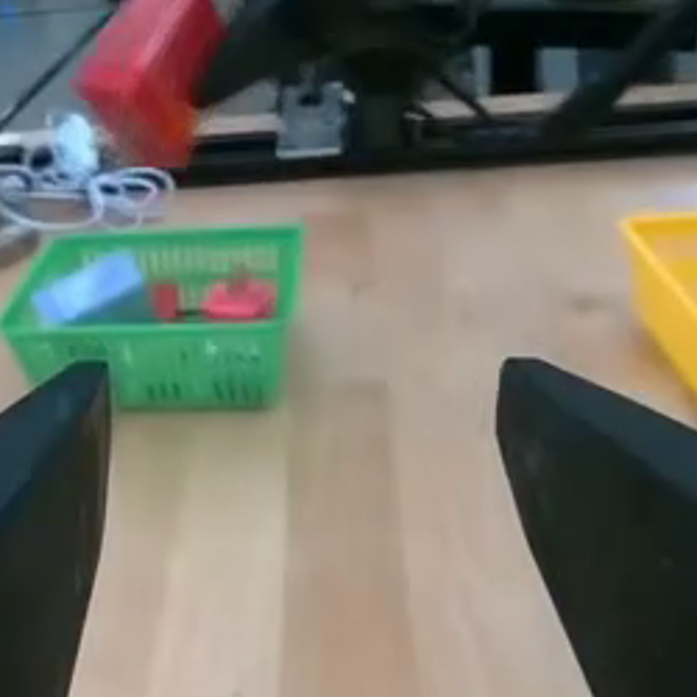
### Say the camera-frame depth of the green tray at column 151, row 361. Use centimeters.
It's roughly 45.2 cm from the lens.

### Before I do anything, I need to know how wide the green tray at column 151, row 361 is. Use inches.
The green tray at column 151, row 361: about 6.0 in.

